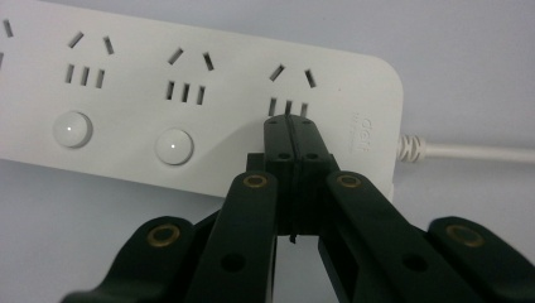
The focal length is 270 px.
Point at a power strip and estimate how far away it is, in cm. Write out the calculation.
Position in the image: (140, 97)
Opposite edges: (180, 188), (206, 29)
Apparent span = √((206 - 180)² + (188 - 29)²) = 161 px
True span ≈ 6.7 cm
Depth = focal length × true span / apparent span = 270 × 6.7 / 161 = 11.2 cm
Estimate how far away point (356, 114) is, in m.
0.111
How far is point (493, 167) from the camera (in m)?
0.140
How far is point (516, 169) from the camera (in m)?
0.140
